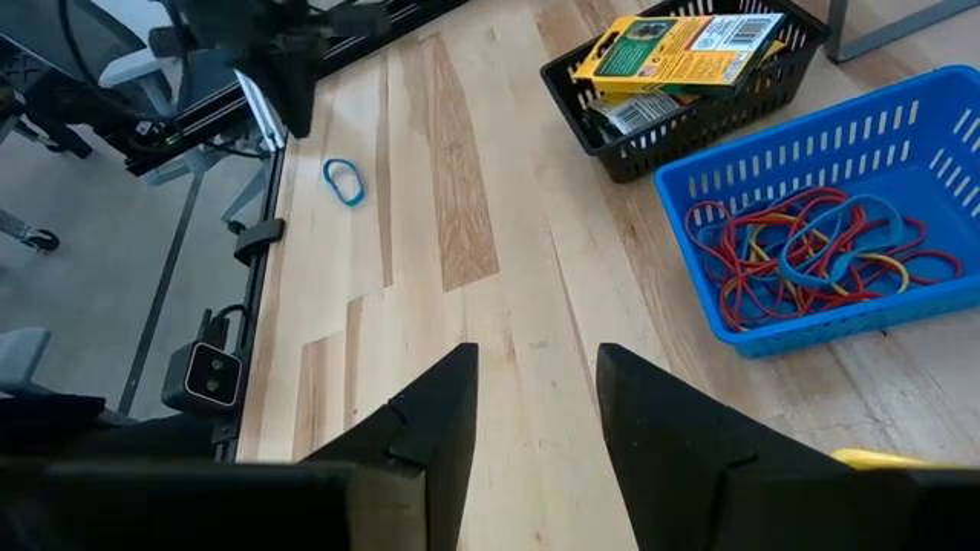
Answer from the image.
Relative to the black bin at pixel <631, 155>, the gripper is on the left.
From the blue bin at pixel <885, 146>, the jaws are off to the left as seen in the photo.
